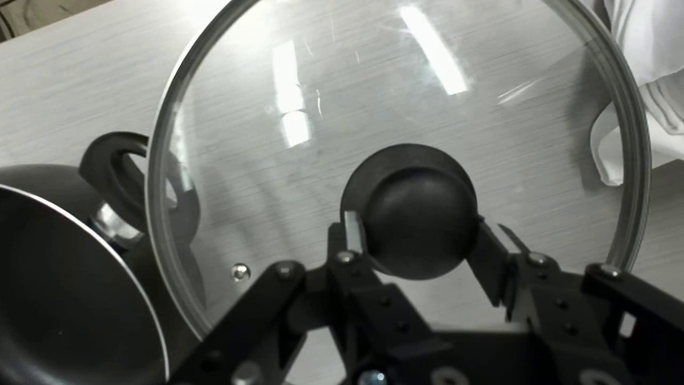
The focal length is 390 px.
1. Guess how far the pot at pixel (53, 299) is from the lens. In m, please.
0.366
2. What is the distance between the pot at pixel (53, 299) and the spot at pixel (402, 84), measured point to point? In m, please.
0.372
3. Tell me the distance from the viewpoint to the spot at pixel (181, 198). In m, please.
0.205
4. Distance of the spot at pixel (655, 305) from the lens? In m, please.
0.104
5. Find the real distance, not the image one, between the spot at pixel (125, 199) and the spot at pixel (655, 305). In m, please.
0.252
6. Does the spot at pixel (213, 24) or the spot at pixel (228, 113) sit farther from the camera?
spot at pixel (228, 113)
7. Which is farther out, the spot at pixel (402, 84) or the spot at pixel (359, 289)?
spot at pixel (402, 84)
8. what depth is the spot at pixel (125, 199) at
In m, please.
0.235
